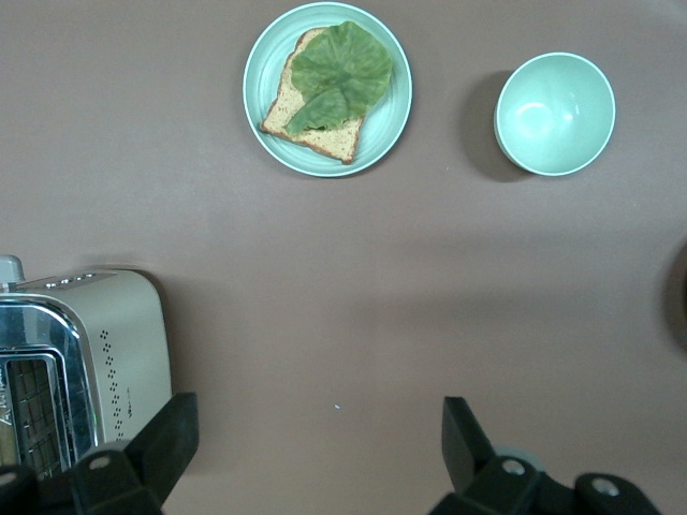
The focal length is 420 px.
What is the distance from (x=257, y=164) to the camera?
520mm

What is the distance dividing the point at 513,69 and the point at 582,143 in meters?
0.124

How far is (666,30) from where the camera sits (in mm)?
506

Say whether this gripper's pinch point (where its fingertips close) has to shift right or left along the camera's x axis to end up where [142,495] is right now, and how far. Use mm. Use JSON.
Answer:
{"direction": "left", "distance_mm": 32}

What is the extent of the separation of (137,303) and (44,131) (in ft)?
0.835

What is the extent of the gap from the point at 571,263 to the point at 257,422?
469 millimetres

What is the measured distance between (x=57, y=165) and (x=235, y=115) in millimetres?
234

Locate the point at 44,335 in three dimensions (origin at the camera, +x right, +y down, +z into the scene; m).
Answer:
(-0.267, 0.065, 0.363)

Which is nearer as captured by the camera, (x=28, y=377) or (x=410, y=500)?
(x=28, y=377)

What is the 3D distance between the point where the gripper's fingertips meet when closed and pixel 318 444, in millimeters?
446

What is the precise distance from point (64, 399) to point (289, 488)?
0.330 metres

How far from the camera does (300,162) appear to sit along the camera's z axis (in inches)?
20.00

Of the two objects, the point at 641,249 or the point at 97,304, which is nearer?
the point at 97,304

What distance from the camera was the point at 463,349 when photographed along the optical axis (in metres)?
0.553

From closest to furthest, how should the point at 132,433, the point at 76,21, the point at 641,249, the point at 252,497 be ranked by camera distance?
the point at 132,433, the point at 76,21, the point at 641,249, the point at 252,497

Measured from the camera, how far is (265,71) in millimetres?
495

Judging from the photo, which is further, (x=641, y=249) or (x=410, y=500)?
(x=410, y=500)

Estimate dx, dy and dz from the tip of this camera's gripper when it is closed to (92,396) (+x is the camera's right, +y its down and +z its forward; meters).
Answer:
(-0.221, 0.060, 0.211)

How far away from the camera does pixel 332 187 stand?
52.5 centimetres

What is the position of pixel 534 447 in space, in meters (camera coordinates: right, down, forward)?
(0.260, 0.258, 0.573)

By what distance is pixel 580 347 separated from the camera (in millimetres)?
555

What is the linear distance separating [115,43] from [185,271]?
290 millimetres

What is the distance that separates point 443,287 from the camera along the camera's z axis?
0.543m

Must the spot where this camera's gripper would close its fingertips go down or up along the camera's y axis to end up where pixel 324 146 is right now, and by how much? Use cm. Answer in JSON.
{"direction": "up", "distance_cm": 19.9}

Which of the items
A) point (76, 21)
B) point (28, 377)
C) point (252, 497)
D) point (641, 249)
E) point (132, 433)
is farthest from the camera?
point (252, 497)

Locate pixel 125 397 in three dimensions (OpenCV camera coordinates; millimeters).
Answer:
(-227, 139, 422)

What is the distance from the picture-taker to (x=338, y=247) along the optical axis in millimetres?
535
